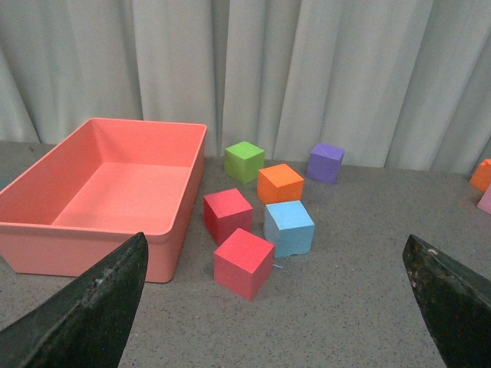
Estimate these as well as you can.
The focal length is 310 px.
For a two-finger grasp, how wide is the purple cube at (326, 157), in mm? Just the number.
64
